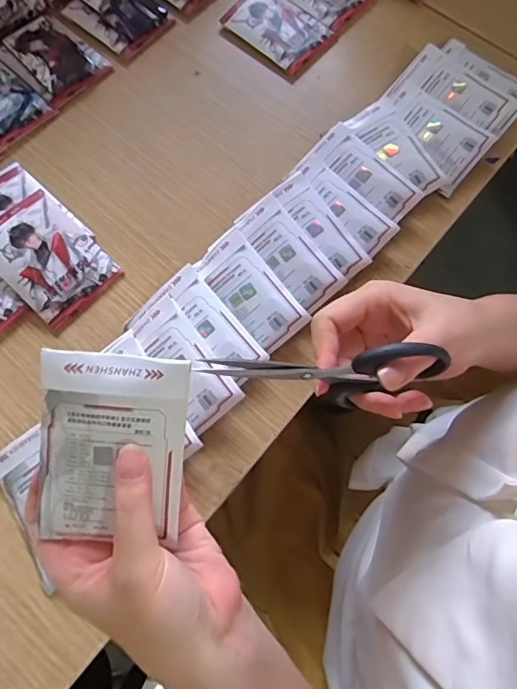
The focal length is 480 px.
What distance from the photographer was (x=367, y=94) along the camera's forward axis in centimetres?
45.9

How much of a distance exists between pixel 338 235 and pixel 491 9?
0.336 metres

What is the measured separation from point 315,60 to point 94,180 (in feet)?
0.828

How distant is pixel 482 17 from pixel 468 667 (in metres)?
0.565

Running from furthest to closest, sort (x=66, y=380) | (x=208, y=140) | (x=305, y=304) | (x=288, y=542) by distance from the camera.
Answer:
(x=288, y=542)
(x=208, y=140)
(x=305, y=304)
(x=66, y=380)

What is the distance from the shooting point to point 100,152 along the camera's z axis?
44.7 cm

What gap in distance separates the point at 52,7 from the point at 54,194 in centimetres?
23.1

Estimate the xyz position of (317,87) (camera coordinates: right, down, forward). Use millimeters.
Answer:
(59, -260, 456)

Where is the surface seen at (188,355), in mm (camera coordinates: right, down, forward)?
(-53, 7, 376)

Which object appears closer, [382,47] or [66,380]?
[66,380]

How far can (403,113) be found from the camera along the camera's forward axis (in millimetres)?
426

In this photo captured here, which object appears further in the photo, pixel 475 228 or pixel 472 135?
pixel 475 228

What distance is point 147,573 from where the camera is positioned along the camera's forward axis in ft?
0.786

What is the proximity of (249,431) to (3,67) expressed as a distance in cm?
42.2

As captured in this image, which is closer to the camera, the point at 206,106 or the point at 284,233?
the point at 284,233

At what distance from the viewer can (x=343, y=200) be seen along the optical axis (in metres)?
0.406

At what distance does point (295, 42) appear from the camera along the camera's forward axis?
460mm

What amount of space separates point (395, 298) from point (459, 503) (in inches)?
5.12

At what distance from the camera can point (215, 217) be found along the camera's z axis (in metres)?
0.427

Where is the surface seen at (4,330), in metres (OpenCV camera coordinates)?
(-0.207, -0.014, 0.405)

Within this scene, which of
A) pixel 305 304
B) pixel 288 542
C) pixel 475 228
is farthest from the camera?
pixel 475 228

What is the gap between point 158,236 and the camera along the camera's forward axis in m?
0.426

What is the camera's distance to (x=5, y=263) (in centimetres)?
40.0
